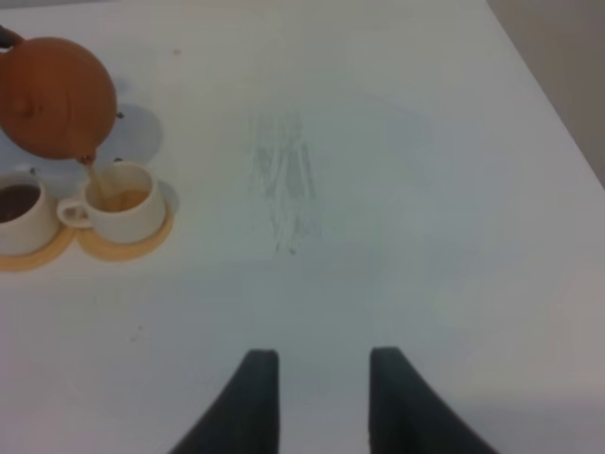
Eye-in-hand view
Determine the lateral and vertical displacement of the end effector required to align it with the teapot in the gripper's own frame.
I'd say 5.7 inches left and 0.8 inches up.
